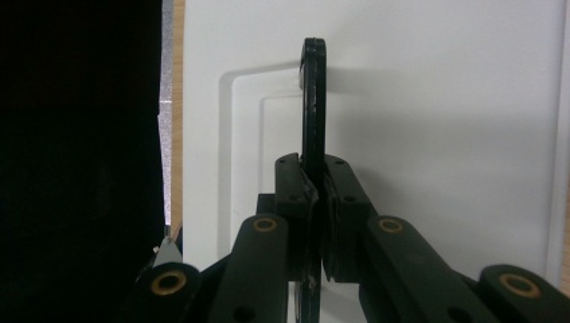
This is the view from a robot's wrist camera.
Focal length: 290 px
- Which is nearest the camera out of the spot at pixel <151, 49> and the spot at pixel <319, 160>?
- The spot at pixel <319, 160>
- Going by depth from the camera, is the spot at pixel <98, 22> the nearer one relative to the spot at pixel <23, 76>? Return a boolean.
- False
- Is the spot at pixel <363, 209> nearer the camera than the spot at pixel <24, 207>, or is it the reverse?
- The spot at pixel <363, 209>
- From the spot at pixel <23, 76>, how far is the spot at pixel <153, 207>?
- Approx. 0.591 metres
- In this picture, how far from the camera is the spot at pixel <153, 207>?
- Approx. 1.160 metres
